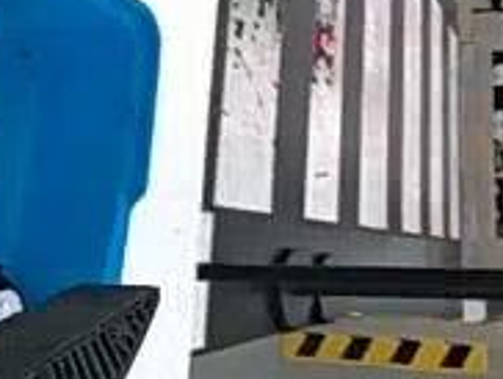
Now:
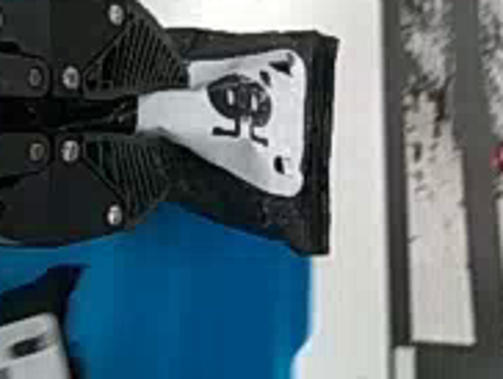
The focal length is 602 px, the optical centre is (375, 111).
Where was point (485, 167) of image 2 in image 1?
[303, 51]
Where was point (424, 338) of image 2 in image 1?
[225, 205]
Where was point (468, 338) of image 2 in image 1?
[266, 207]
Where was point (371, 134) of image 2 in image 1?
[205, 21]
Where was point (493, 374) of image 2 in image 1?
[284, 240]
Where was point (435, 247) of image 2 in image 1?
[246, 123]
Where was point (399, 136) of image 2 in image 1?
[225, 10]
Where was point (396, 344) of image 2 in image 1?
[203, 207]
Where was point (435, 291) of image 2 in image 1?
[241, 163]
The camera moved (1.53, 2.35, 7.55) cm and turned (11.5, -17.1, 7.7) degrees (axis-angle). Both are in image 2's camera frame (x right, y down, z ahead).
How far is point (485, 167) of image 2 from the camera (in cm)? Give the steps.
Match in image 1: (303, 51)
Lens distortion: small
Corrected for the turn = (303, 51) rotated by (-11.5, 17.1, -7.7) degrees = (485, 171)
Shift in y = 171 - 167 = 4 px, too small to triangulate
Depth by eye ~ 258.0 cm
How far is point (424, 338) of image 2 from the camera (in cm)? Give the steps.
Match in image 1: (225, 205)
Lens distortion: small
Corrected for the turn = (225, 205) rotated by (-11.5, 17.1, -7.7) degrees = (427, 339)
Shift in x = 427 - 424 = 3 px, too small to triangulate
Depth by eye ~ 185.9 cm
